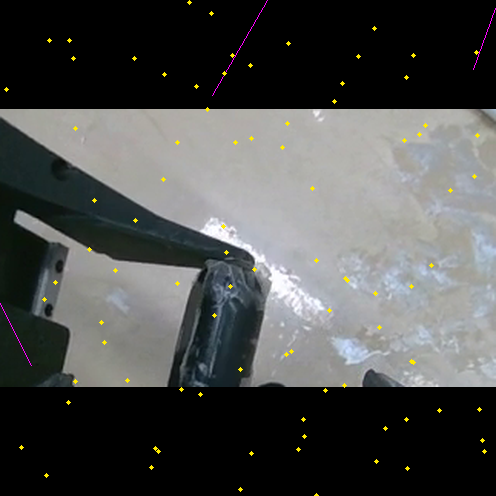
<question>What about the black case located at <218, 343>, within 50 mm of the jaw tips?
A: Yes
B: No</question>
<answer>B</answer>
